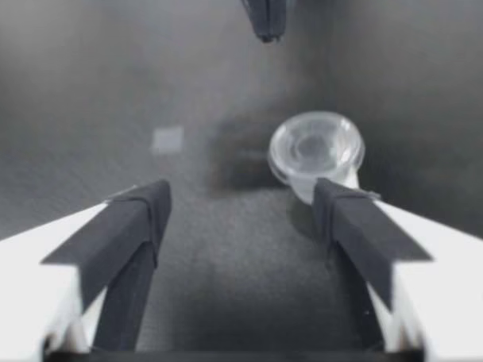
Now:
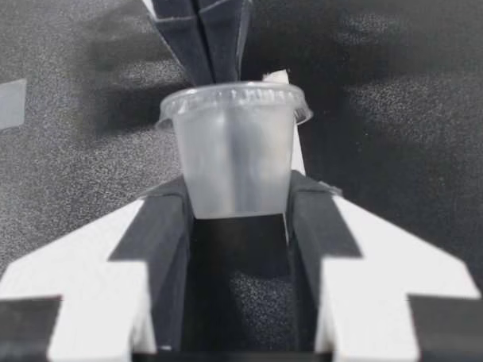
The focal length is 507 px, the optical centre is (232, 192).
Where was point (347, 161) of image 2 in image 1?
[380, 181]
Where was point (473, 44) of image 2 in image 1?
[458, 126]
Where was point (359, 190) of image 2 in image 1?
[386, 196]
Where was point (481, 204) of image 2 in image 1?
[460, 207]
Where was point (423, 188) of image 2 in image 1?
[425, 197]
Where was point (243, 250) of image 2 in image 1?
[313, 223]
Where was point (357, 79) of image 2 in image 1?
[388, 140]
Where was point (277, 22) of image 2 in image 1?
[341, 108]
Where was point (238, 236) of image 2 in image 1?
[311, 216]
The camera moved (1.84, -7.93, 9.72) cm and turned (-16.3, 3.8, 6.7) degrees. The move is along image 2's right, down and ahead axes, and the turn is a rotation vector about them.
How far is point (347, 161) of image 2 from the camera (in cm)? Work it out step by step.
Same point in image 1: (380, 181)
Lens distortion: small
Without the rotation = (380, 181) rotated by (16.3, -3.8, -6.7) degrees = (340, 17)
Disparity in y = 17 - 161 = -144 px
Pixels from centre = 17 - 192 = -175 px
Depth = (focal length * move down - pixels from centre * move ahead) / disparity = (507 * (-7.93) - (-175) * 9.72) / (-144) = (-4020.51 - (-1701)) / (-144) = -2319.51 / (-144) = 16.1 cm
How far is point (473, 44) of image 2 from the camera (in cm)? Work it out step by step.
Same point in image 1: (458, 126)
Lens distortion: small
Without the rotation = (458, 126) rotated by (16.3, -3.8, -6.7) degrees = (418, -53)
Disparity in y = -53 - 44 = -97 px
Pixels from centre = -53 - 192 = -245 px
Depth = (focal length * move down - pixels from centre * move ahead) / disparity = (507 * (-7.93) - (-245) * 9.72) / (-97) = (-4020.51 - (-2381.4)) / (-97) = -1639.11 / (-97) = 16.9 cm
